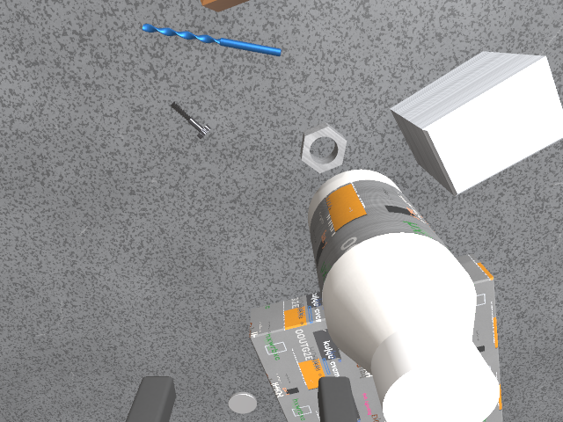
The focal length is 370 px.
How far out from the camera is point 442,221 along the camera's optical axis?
19.8 centimetres

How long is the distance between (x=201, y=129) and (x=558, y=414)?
0.315m

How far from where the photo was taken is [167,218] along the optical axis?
194 millimetres

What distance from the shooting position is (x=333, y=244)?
0.138m

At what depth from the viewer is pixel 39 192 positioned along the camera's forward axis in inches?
7.34

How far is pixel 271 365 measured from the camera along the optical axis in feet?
0.682

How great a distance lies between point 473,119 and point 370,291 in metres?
0.073

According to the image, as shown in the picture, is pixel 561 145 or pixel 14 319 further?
pixel 14 319

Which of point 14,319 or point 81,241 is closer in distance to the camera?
point 81,241

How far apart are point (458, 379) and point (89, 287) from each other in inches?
7.70

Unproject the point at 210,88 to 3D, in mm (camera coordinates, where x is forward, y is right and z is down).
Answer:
(167, -32, -55)

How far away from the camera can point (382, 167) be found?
0.184m

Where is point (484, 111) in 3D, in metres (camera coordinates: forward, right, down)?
(0.130, 0.071, -0.035)

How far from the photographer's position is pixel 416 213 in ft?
0.489

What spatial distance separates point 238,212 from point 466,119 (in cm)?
11.3

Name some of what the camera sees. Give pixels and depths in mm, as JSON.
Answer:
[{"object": "bottle", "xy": [398, 301], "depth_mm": 107}, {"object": "block", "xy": [482, 118], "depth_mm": 131}, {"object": "nut", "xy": [329, 159], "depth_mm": 175}, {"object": "coin", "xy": [242, 403], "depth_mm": 253}, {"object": "bolt", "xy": [192, 121], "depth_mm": 168}]

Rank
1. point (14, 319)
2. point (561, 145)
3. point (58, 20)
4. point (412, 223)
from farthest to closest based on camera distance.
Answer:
point (14, 319), point (561, 145), point (58, 20), point (412, 223)

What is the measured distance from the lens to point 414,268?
112 mm
